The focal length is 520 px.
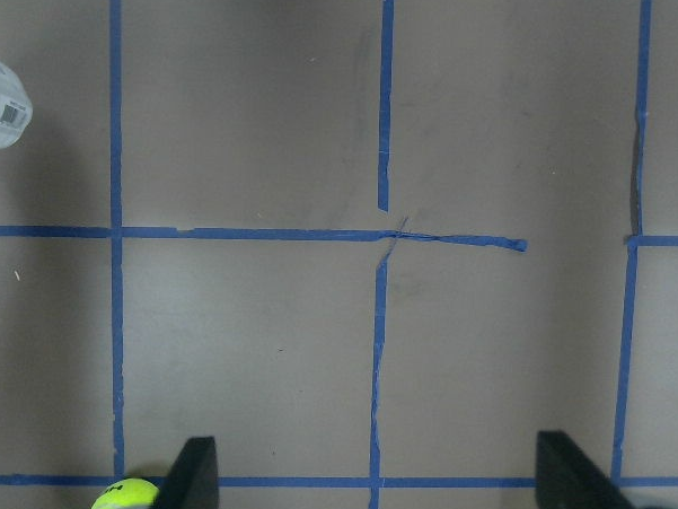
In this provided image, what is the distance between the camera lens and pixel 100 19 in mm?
462

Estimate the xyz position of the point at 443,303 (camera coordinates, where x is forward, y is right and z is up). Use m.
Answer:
(0.494, 0.099, -0.046)

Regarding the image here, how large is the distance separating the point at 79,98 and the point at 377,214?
28.7 cm

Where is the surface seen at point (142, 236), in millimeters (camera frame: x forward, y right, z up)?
(478, -180, 17)

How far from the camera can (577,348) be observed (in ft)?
1.650

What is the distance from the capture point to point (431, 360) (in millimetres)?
498

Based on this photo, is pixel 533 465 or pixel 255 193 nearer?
pixel 255 193

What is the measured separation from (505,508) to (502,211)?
290 millimetres

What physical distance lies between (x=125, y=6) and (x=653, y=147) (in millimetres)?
498

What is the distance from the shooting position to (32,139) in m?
0.467

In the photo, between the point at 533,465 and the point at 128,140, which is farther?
the point at 533,465

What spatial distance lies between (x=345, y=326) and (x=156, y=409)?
0.195 meters

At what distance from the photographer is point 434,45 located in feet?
1.561

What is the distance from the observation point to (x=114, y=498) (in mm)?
450

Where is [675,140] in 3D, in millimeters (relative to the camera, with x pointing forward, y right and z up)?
(492, 314, 107)

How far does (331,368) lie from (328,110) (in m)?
0.240

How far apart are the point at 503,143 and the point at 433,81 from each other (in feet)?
0.282

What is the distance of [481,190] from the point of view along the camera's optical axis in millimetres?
488

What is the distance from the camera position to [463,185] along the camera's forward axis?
1.596ft

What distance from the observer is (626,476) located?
515 millimetres
